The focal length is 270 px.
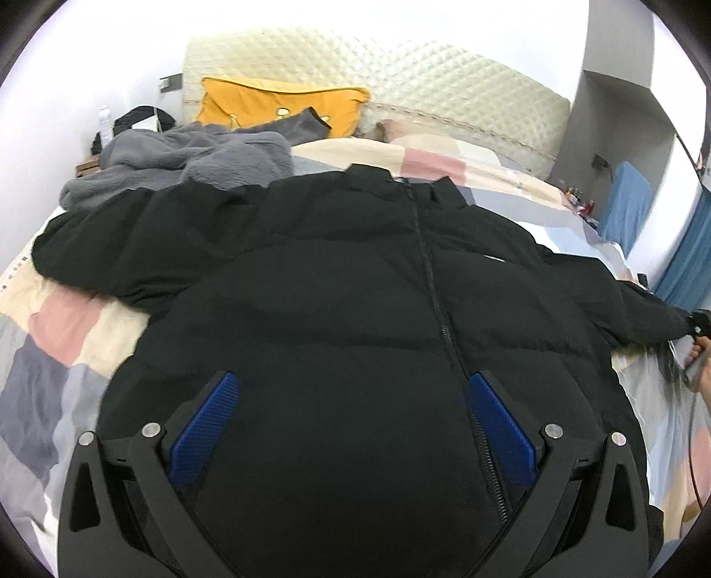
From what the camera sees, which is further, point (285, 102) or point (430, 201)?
point (285, 102)

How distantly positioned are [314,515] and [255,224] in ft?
0.982

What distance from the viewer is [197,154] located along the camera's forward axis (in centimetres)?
40.8

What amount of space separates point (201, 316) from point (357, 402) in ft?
0.493

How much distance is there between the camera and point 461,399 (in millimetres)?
167

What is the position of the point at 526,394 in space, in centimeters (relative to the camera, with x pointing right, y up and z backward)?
(13.2, -7.7, -16.7)

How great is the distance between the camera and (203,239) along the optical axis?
0.272m

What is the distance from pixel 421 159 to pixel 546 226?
0.361 metres

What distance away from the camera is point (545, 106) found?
0.774 m

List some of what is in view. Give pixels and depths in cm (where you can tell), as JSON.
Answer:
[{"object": "grey fleece garment", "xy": [187, 160]}, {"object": "black puffer jacket", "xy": [356, 276], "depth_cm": 26.7}, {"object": "patchwork bedcover", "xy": [58, 320]}, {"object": "quilted headboard", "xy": [445, 85], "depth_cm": 79.7}, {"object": "yellow pillow", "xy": [285, 107], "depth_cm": 76.0}]

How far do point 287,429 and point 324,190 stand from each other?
0.310m

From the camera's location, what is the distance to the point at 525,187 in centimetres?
68.5

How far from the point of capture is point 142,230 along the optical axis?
0.247m

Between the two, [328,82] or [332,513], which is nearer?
[332,513]

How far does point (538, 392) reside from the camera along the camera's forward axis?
168 mm

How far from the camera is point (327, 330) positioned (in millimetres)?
210

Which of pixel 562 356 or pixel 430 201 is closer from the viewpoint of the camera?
pixel 562 356

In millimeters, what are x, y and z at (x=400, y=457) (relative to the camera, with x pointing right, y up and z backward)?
(26, -89, -129)
